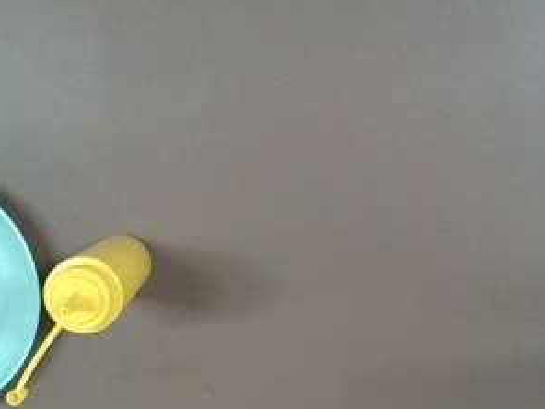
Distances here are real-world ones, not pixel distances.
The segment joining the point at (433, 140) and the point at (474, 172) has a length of 4.1 centimetres.
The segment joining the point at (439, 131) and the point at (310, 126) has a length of 10.1 centimetres.
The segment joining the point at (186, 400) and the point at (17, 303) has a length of 15.5 centimetres.
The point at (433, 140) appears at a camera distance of 56.0 centimetres.
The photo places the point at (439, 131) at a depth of 56.0 centimetres.
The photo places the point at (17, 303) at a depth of 56.0 centimetres.
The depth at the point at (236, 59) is 55.5 centimetres.
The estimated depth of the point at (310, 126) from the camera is 55.9 centimetres.
